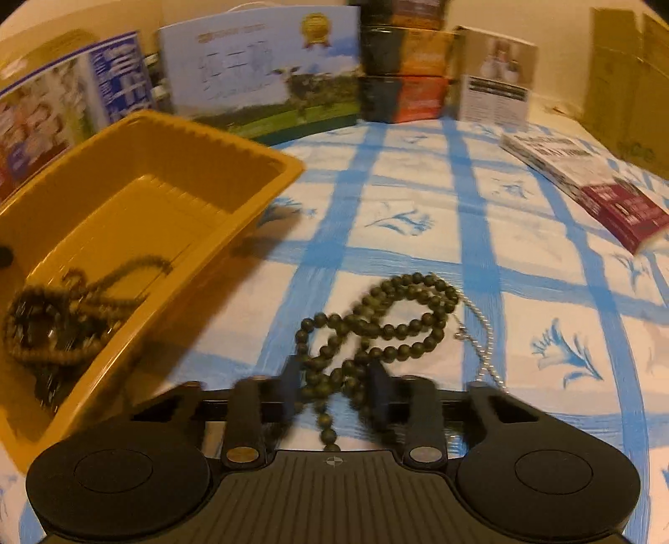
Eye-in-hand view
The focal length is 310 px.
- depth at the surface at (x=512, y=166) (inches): 13.3
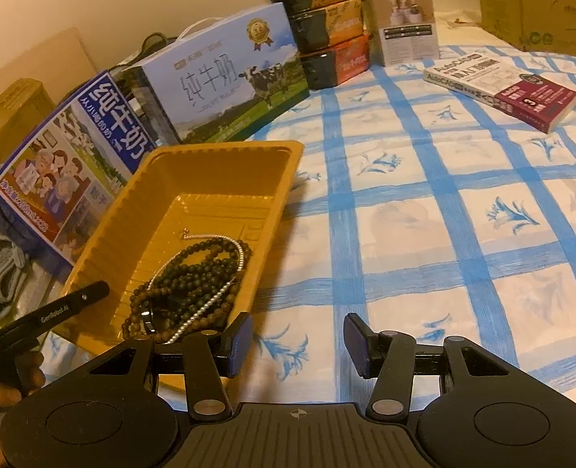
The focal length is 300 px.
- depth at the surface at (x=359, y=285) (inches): 10.0
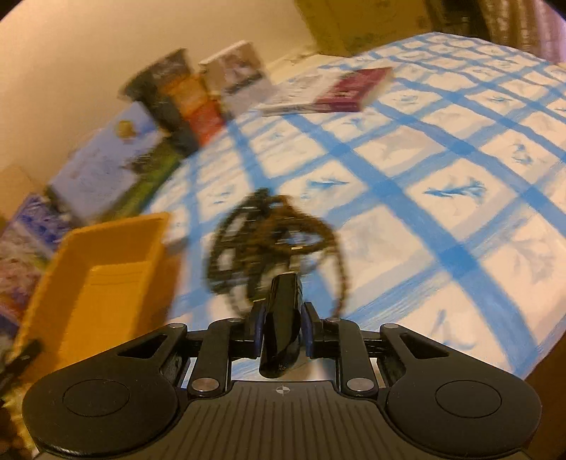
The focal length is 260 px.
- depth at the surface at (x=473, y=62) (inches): 14.9
